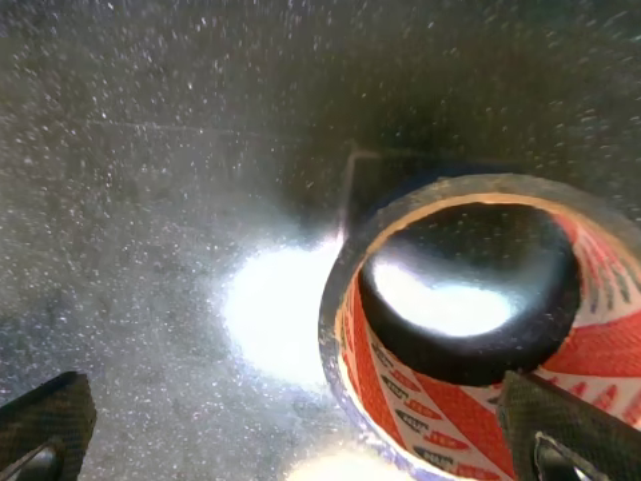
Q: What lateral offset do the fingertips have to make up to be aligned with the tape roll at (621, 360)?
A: 89 mm right.
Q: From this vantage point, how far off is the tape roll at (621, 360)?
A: Estimated at 119 mm.
